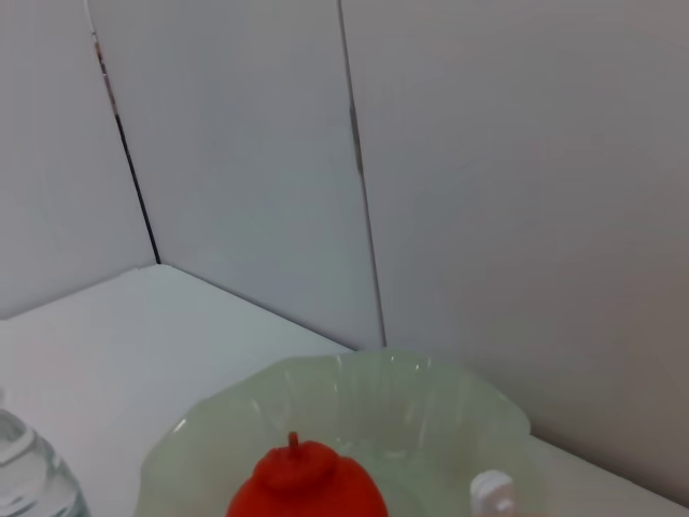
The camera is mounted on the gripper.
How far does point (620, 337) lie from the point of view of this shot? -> roughly 36.0 cm
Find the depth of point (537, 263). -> roughly 38.2 cm
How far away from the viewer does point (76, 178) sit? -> roughly 74.2 cm
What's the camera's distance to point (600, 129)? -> roughly 32.3 cm
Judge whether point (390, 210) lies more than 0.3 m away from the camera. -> yep
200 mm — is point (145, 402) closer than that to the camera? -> nope
